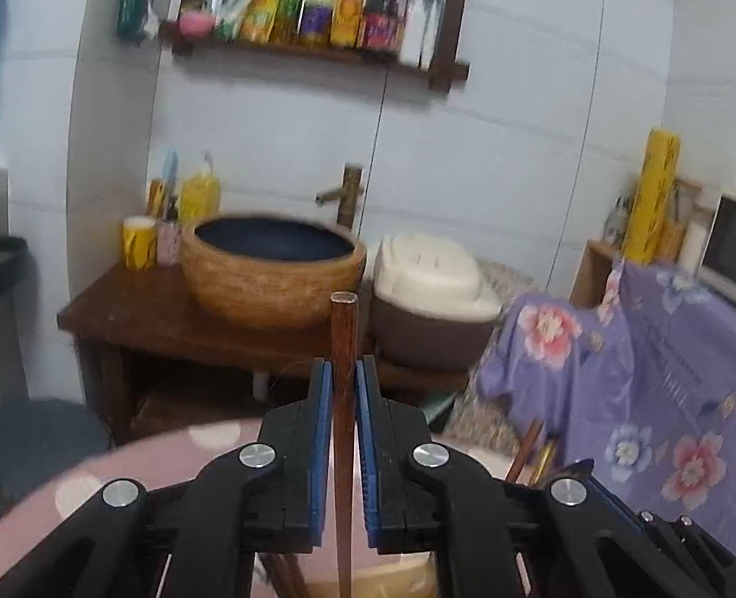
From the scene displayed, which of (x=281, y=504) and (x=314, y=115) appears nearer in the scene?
(x=281, y=504)

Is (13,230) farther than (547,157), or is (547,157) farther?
(547,157)

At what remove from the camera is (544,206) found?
3.871 feet

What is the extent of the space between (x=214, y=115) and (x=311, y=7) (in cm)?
36.9

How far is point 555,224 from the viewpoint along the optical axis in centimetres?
120.4

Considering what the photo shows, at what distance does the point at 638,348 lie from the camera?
0.93 metres

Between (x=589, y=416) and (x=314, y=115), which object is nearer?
(x=589, y=416)

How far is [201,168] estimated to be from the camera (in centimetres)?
103.7

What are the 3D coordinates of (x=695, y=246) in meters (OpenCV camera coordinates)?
(0.829, -0.108, 0.890)

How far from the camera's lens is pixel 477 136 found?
1087 mm

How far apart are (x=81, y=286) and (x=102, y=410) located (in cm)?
31.3

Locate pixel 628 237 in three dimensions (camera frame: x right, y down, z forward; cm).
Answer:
(70.9, -14.9, 104.8)

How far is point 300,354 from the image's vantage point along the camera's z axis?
2.514 feet

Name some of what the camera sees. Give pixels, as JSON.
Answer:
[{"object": "brown chopstick", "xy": [344, 466]}]

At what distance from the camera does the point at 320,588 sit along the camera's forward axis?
0.23 metres

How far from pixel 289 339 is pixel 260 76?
2.171 feet

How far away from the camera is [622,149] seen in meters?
1.12

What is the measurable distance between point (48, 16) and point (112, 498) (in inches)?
35.05
